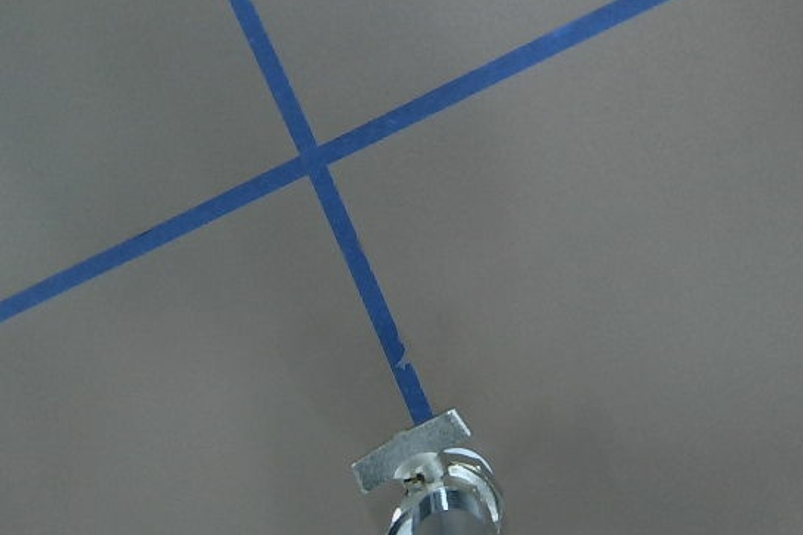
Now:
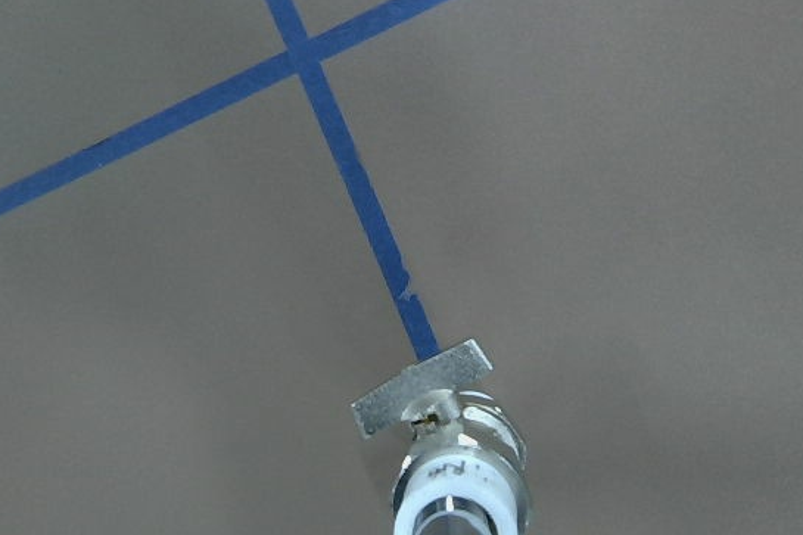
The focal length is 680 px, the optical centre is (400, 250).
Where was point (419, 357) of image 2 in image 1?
[412, 419]
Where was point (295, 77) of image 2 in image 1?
[306, 178]
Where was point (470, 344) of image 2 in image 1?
[452, 413]
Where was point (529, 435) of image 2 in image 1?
[507, 490]
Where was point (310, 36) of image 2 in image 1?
[318, 143]
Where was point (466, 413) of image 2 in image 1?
[450, 470]
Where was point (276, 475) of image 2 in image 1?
[292, 519]
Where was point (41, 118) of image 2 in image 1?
[95, 212]
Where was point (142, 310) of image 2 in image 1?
[178, 375]
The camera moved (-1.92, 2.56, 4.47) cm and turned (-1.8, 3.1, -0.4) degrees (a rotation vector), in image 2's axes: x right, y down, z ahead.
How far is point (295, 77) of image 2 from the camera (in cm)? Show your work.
Match in image 1: (306, 178)
Lens distortion: small
Corrected for the turn = (306, 178) rotated by (1.8, -3.1, 0.4) degrees = (268, 155)
Disparity in y = 155 − 77 = 78 px
Pixels from centre = 155 − 250 = -95 px
Depth = (focal length × move down − pixels from centre × move ahead) / disparity = (680 × 2.56 − (-95) × 4.47) / 78 = (1740.8 − (-424.65)) / 78 = 2165.45 / 78 = 27.8 cm
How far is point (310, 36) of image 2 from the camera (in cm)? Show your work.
Match in image 1: (318, 143)
Lens distortion: small
Corrected for the turn = (318, 143) rotated by (1.8, -3.1, 0.4) degrees = (281, 119)
Disparity in y = 119 − 36 = 83 px
Pixels from centre = 119 − 250 = -131 px
Depth = (focal length × move down − pixels from centre × move ahead) / disparity = (680 × 2.56 − (-131) × 4.47) / 83 = (1740.8 − (-585.57)) / 83 = 2326.37 / 83 = 28.0 cm
